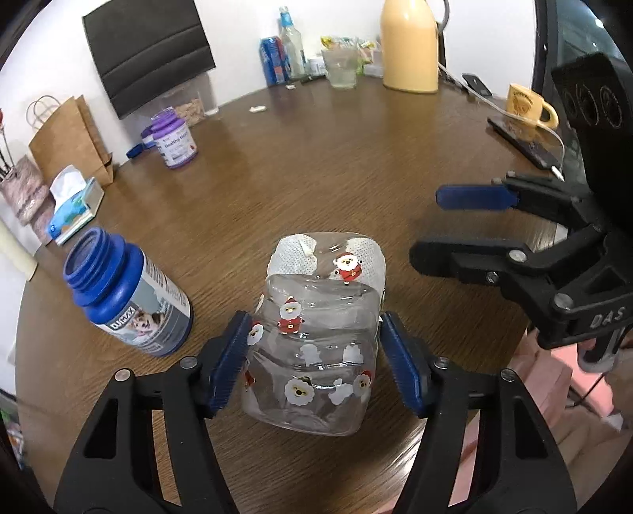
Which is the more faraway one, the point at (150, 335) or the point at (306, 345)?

the point at (150, 335)

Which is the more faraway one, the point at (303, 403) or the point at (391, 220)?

the point at (391, 220)

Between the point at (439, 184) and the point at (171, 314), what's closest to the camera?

the point at (171, 314)

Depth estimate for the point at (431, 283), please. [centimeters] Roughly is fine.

16 centimetres

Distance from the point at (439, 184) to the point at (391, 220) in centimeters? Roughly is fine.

8 centimetres

